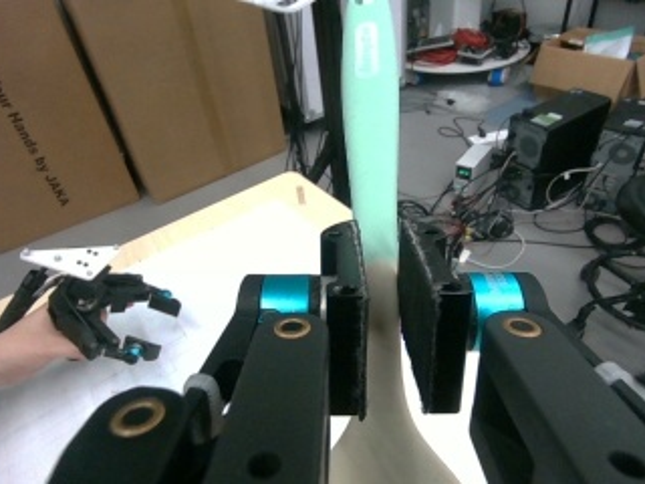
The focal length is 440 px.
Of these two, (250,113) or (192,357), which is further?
(250,113)

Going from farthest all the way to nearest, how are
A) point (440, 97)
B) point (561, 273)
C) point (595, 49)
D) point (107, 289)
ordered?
point (440, 97), point (595, 49), point (561, 273), point (107, 289)

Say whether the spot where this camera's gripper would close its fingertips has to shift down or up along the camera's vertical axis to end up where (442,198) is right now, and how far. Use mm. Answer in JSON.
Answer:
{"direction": "up", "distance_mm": 187}

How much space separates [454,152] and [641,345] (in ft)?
3.902

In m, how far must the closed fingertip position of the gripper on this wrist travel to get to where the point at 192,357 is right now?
0.502

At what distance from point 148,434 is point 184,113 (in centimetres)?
215.3

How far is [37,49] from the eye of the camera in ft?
5.513

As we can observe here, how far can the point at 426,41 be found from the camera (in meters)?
2.741

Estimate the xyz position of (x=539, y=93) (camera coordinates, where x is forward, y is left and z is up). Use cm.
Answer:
(243.8, -122.9, 84.0)

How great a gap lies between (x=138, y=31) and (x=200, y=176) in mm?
706

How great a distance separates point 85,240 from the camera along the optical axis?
79.14 inches

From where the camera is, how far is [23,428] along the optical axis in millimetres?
512

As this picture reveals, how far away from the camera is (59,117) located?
1834mm

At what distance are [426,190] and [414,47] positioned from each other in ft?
4.203

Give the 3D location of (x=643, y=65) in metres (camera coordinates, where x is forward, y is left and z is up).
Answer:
(1.988, -1.501, 0.824)

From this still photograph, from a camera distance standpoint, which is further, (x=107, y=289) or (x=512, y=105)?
(x=512, y=105)

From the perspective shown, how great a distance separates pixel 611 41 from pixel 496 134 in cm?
71.8

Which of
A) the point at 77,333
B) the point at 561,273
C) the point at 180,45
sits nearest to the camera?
the point at 77,333

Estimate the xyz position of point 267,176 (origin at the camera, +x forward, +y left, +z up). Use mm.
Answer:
(2292, 286, 341)

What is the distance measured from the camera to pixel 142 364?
563 mm

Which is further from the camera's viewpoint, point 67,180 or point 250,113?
point 250,113

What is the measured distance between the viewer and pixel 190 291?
658mm

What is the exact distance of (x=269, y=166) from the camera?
7.767ft

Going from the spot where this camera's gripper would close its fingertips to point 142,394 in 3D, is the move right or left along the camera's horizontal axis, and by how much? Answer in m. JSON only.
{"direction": "left", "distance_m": 0.035}

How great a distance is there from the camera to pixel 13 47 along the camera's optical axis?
1.640 meters

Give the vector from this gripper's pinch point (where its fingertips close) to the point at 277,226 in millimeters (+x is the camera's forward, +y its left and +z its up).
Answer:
(646, 89, 32)

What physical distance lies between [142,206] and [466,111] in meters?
1.795
